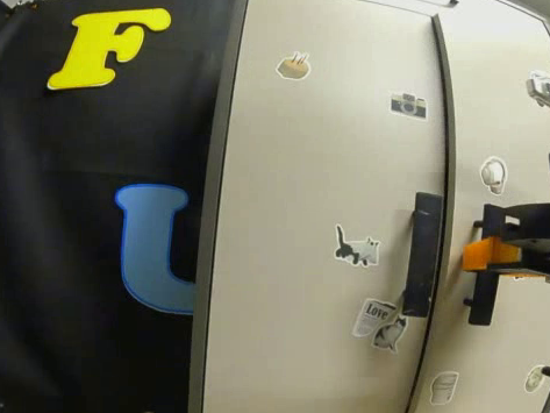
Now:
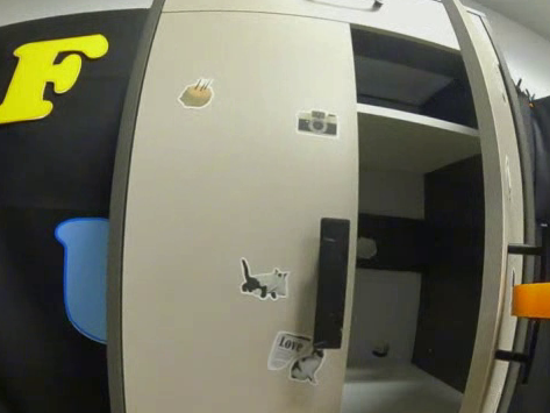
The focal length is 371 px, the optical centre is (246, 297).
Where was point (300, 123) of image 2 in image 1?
[392, 104]
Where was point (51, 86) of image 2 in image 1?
[113, 55]
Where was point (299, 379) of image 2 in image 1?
[380, 347]
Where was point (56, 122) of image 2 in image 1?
[118, 90]
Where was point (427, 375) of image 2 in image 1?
hidden
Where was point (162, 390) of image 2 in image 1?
[245, 354]
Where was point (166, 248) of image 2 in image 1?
[263, 211]
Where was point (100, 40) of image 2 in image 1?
[162, 13]
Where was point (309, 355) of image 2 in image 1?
[393, 323]
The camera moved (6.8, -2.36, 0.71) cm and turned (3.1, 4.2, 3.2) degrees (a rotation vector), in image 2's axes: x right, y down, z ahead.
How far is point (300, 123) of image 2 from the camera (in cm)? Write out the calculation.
Match in image 1: (392, 104)
Lens distortion: too large to triangulate
Depth by eye ≈ 37.4 cm
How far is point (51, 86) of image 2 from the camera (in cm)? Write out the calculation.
Match in image 1: (113, 55)
Lens distortion: too large to triangulate
Depth by eye ≈ 66.9 cm
